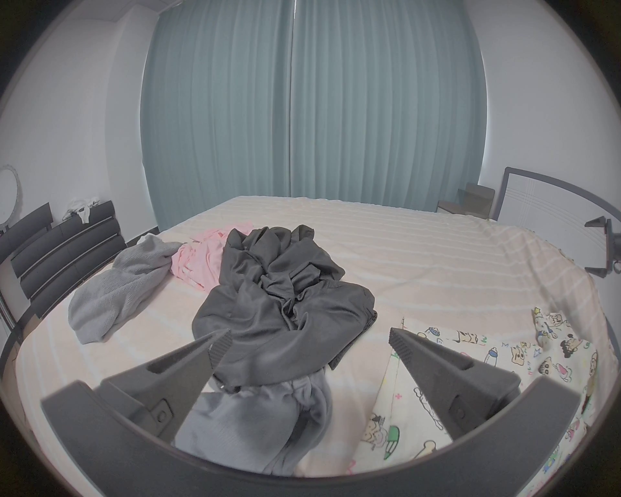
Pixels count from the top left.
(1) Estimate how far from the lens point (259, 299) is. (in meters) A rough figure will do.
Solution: The camera is 0.18 m from point (259, 299).
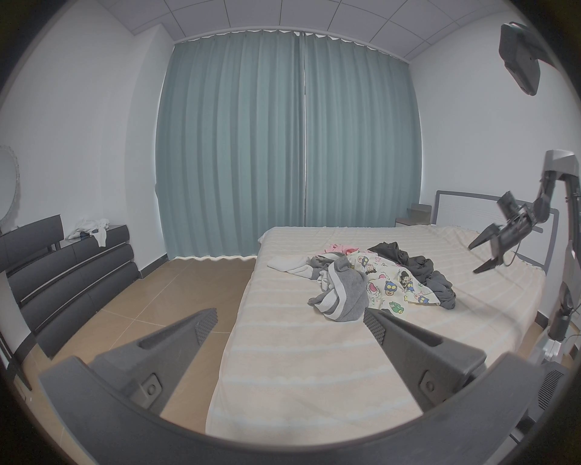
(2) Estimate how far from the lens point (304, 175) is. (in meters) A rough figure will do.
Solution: The camera is 1.55 m from point (304, 175).
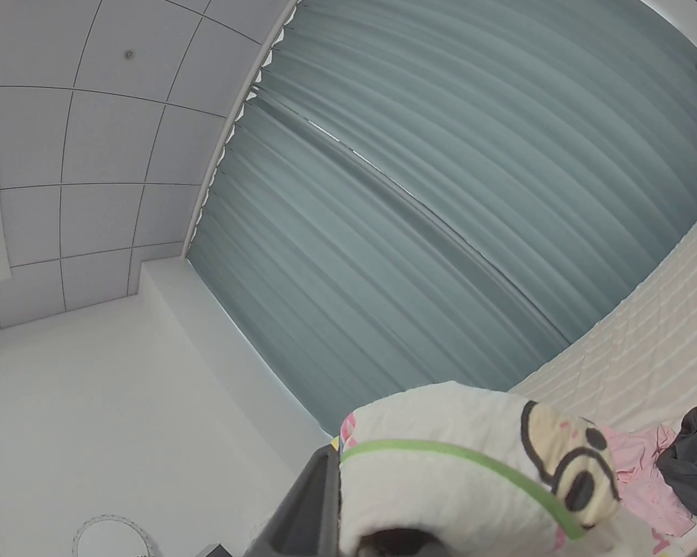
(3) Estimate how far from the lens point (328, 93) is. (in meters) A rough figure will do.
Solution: The camera is 1.56 m from point (328, 93).
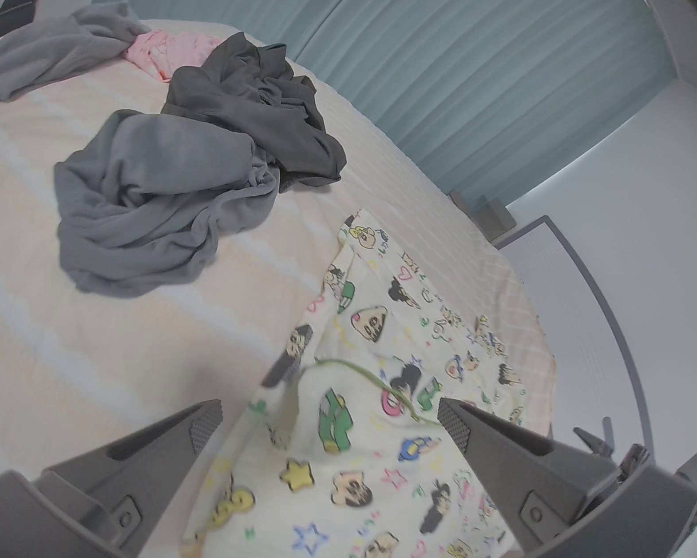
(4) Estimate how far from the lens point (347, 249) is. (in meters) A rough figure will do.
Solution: The camera is 0.26 m from point (347, 249).
